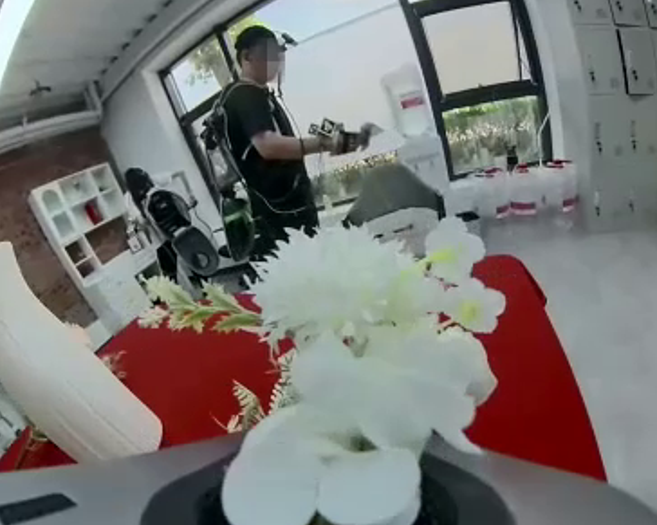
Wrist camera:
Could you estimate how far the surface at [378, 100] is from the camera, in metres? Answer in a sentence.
In camera coordinates, the surface at [378, 100] has a depth of 2.324 metres.

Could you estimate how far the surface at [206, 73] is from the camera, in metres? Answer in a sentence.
In camera coordinates, the surface at [206, 73] has a depth of 2.586 metres.

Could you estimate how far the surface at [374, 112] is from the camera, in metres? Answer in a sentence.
In camera coordinates, the surface at [374, 112] has a depth of 2.391 metres.

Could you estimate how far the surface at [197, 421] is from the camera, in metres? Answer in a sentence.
In camera coordinates, the surface at [197, 421] has a depth of 0.231 metres.

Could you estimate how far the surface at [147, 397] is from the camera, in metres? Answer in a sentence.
In camera coordinates, the surface at [147, 397] has a depth of 0.296 metres.

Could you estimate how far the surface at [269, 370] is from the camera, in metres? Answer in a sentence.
In camera coordinates, the surface at [269, 370] has a depth of 0.269 metres.

